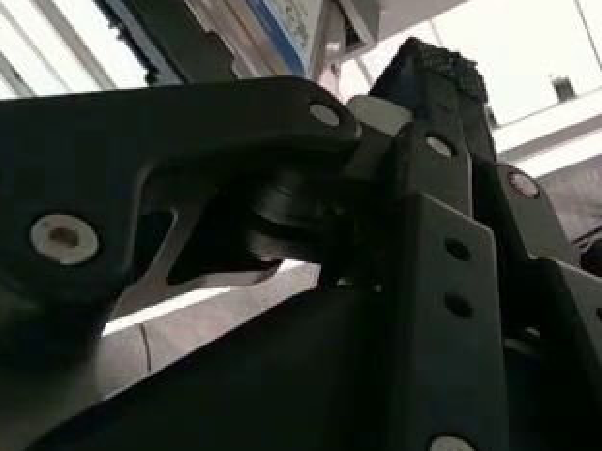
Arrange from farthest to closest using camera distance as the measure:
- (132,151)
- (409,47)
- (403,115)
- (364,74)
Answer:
(364,74), (409,47), (403,115), (132,151)

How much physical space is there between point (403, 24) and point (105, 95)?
0.260m

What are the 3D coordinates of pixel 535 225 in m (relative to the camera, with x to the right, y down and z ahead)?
(0.036, 0.000, 0.116)

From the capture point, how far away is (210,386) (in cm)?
7.3

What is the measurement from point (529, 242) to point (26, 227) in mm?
68

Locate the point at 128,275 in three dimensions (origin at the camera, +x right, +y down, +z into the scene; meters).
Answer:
(-0.016, 0.005, 0.077)

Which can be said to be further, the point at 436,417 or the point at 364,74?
the point at 364,74

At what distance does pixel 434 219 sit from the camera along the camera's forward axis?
9.6 centimetres

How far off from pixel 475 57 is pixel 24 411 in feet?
1.020

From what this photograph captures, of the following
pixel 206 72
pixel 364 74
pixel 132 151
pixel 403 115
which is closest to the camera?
pixel 132 151

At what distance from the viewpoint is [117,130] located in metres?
0.091

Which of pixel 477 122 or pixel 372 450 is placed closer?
pixel 372 450

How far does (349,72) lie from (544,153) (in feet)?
0.353

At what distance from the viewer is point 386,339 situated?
0.258 feet

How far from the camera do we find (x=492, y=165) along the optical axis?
12.7 cm

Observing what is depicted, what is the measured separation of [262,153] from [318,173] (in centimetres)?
1.1

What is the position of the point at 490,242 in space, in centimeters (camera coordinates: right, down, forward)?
(2.5, 0.2, 9.9)

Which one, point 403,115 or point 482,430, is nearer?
point 482,430

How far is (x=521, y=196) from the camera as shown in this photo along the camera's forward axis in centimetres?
12.3

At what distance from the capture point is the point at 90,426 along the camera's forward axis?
2.56 inches

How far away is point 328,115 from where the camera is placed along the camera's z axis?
0.368 ft

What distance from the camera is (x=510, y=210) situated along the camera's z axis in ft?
0.381

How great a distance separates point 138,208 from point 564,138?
0.327 metres
